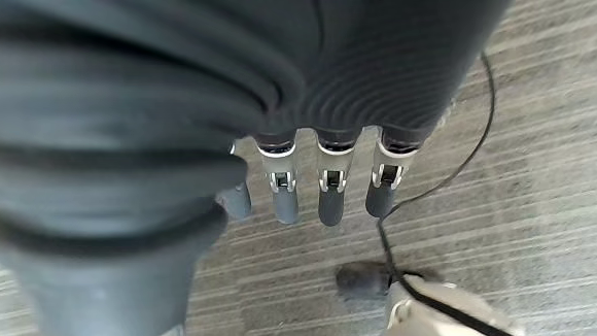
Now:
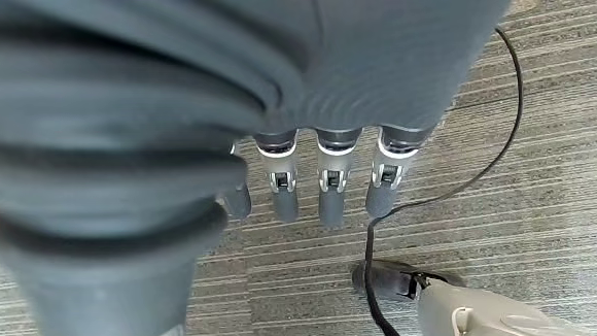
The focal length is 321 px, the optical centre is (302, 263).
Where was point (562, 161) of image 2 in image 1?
[526, 153]
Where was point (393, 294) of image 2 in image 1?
[374, 293]
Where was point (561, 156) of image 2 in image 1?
[525, 148]
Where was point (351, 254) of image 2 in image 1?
[334, 258]
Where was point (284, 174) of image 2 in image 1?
on the gripper
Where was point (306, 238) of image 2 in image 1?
[290, 246]
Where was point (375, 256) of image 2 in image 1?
[356, 258]
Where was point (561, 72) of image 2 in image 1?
[519, 67]
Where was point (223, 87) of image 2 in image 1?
on the gripper
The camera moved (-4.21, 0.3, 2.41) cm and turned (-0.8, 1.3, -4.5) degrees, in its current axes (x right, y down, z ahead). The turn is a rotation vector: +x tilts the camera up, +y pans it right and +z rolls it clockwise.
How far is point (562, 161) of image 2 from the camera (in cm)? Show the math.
Same point in image 1: (526, 153)
Lens distortion: small
Without the rotation = (526, 153) rotated by (0.8, -1.3, 4.5) degrees = (524, 167)
Parallax in x = 524 − 562 = -38 px
Pixels from centre = 524 − 302 = 222 px
Depth = (focal length × move right − pixels from centre × move ahead) ÷ parallax = (321 × (-4.21) − 222 × 2.41) ÷ (-38) = (-1351.41 − 535.02) ÷ (-38) = -1886.43 ÷ (-38) = 49.6 cm
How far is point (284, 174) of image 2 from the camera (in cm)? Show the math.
Same point in image 1: it moves with the camera, so can't triangulate
Depth ≈ 15.9 cm
